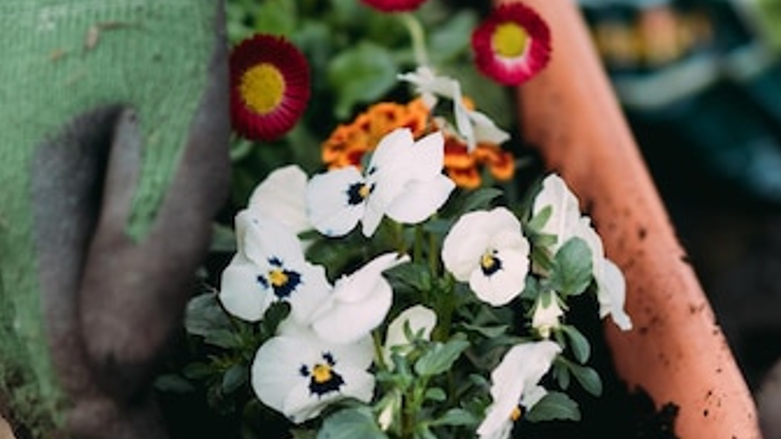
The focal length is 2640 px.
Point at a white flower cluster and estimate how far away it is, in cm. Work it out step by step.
Pixel: (377, 307)
Edges: (228, 312), (610, 261)
Size in the image = √((610 - 228)² + (312 - 261)²) = 385 px
True size ≈ 10.8 cm
Depth = focal length × true size / size in the image = 2640 × 10.8 / 385 = 74.1 cm
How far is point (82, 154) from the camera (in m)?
0.69
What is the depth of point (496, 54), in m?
0.81
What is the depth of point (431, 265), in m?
0.76
